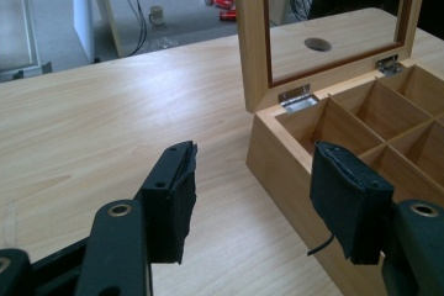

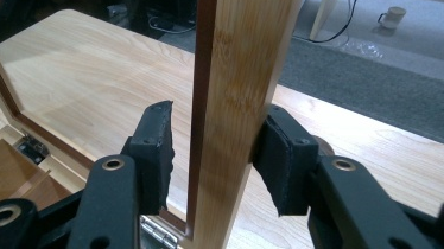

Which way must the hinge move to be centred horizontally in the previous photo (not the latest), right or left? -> Left
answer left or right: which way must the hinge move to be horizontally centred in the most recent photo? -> Right
